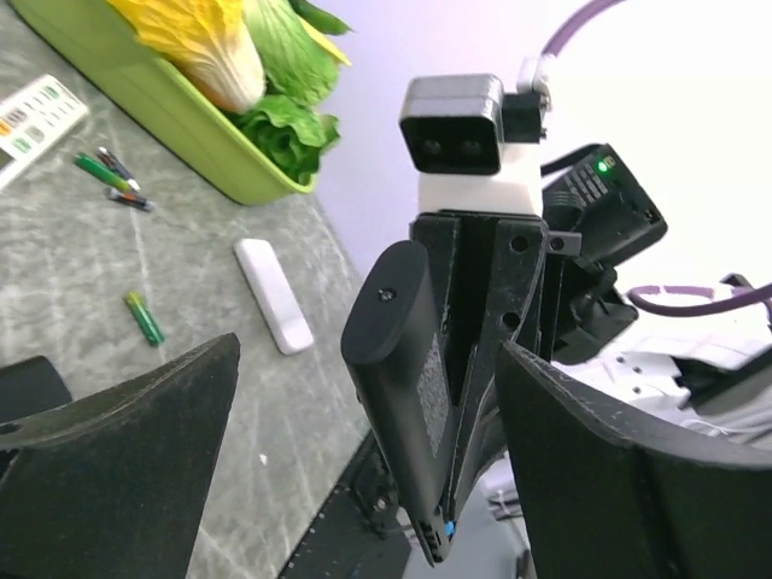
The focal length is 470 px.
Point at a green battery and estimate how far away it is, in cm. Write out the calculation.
Position in the image: (135, 302)
Edges: (130, 293), (160, 344)
Apparent size = sqrt((160 - 130)^2 + (344 - 293)^2) = 59 px
Actual size ≈ 4.4 cm
Distance from the camera = focal length * actual size / apparent size = 470 * 4.4 / 59 = 35.1 cm
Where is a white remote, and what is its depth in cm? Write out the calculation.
Position in the image: (256, 256)
Edges: (248, 239), (300, 351)
Apparent size = sqrt((300 - 248)^2 + (351 - 239)^2) = 123 px
Actual size ≈ 13.3 cm
Distance from the camera = focal length * actual size / apparent size = 470 * 13.3 / 123 = 50.8 cm
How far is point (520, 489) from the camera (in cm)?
12.1
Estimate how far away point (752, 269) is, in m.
0.697
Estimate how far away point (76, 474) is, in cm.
7.2
